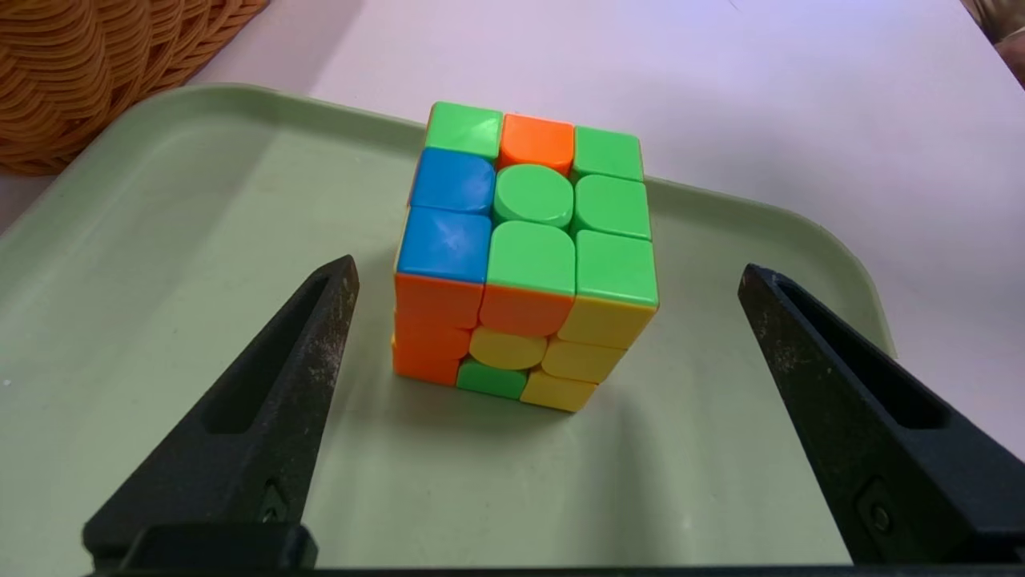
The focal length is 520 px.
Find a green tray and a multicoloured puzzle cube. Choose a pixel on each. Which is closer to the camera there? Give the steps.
Green tray: pixel (240, 183), depth ≈ 18.1 cm
Multicoloured puzzle cube: pixel (528, 285), depth ≈ 10.6 cm
Comparison: 10.6 < 18.1
Closer: multicoloured puzzle cube
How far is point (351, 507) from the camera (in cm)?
12.9
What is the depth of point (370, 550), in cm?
12.4
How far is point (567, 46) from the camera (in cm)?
26.7
